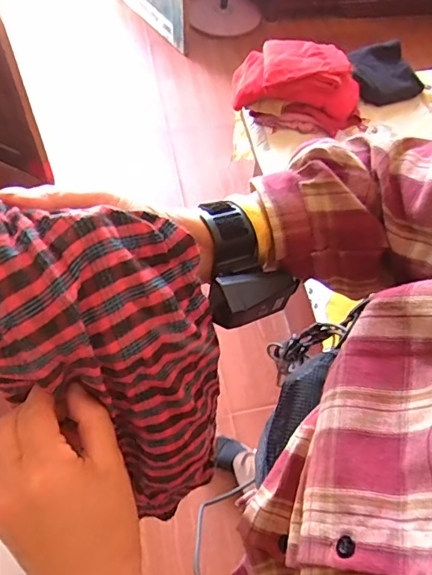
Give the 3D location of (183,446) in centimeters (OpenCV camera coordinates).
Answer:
(-2.3, 11.3, 34.4)

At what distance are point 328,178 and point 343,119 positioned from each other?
1108mm

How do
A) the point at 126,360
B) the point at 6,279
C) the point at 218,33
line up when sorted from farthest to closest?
the point at 218,33
the point at 126,360
the point at 6,279

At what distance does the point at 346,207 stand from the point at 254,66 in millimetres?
1141

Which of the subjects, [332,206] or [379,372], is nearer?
[379,372]

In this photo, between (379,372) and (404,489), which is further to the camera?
(379,372)

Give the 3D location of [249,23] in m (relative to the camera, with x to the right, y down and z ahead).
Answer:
(0.176, -1.369, 2.446)

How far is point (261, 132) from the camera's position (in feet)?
4.49

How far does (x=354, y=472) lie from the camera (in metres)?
0.27

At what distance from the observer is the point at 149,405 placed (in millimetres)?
312

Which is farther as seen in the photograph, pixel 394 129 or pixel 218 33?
pixel 218 33

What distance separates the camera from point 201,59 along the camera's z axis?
2.33 meters

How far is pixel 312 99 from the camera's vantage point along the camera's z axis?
130.1 cm

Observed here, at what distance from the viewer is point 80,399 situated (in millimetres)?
290

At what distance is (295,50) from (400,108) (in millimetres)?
401

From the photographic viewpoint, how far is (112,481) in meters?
0.27

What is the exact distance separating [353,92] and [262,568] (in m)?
1.31

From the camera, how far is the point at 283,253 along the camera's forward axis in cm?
36.5

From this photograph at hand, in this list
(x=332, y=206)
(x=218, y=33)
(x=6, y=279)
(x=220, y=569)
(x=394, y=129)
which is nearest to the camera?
(x=6, y=279)

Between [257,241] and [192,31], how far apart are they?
7.452 feet

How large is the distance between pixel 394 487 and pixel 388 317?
99 mm

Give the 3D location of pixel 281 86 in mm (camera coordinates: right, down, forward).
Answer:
(174, -533, 1257)

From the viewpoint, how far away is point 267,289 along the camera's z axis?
352 millimetres
